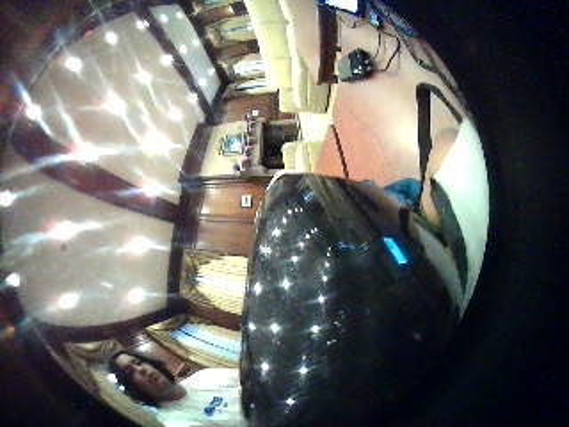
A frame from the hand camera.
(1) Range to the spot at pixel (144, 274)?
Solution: About 2.801 meters from the camera.
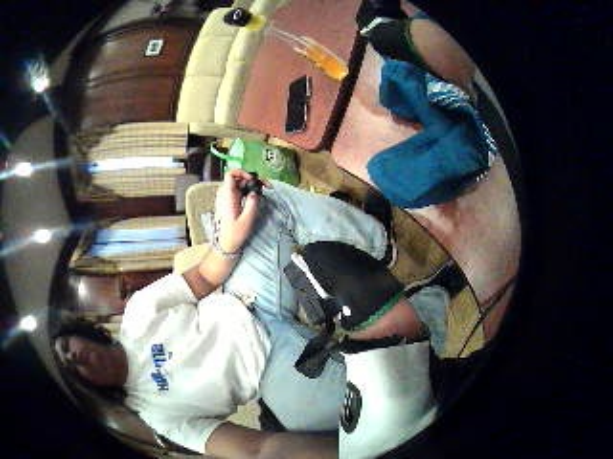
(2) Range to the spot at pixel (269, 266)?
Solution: About 0.364 meters from the camera.
